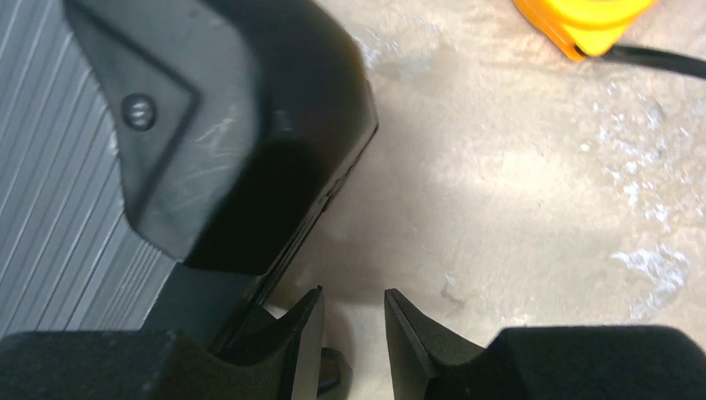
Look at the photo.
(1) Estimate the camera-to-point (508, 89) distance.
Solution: 14.7 centimetres.
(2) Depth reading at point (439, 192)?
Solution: 15.7 centimetres.
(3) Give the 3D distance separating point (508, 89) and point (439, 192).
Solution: 5.1 centimetres.
